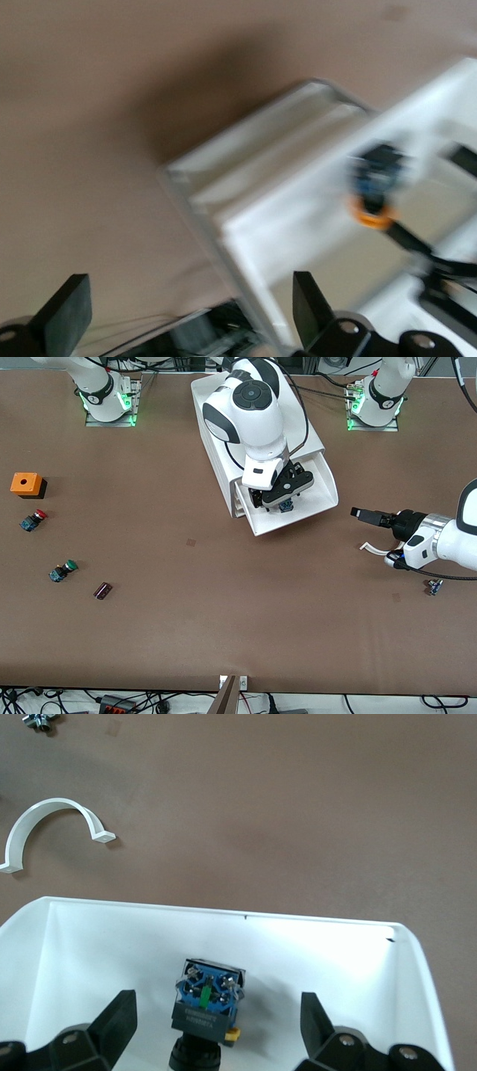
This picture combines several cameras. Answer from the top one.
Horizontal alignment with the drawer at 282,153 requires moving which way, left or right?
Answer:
right
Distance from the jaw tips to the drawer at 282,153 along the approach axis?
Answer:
about 28.1 centimeters
